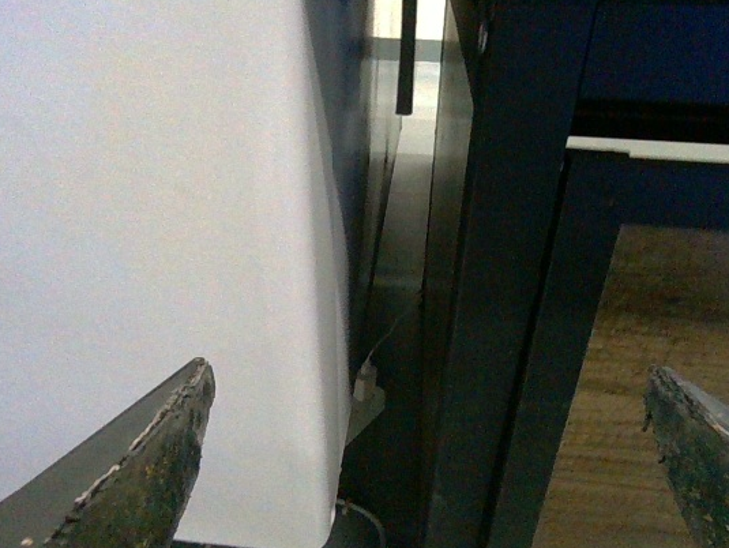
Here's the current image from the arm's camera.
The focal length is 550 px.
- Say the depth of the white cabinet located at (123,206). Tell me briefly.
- Close to 24.0 centimeters.
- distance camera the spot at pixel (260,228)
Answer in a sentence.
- It's 23.8 centimeters away.
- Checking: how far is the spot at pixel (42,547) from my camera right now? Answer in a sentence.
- The spot at pixel (42,547) sits about 6.0 centimeters away.
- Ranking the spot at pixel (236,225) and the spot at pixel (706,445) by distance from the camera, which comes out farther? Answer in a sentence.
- The spot at pixel (236,225) lies farther out.
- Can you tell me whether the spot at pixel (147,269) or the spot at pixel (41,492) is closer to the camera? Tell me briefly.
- Should be the spot at pixel (41,492).
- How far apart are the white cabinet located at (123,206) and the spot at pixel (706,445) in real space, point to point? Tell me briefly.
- Close to 23.1 centimeters.
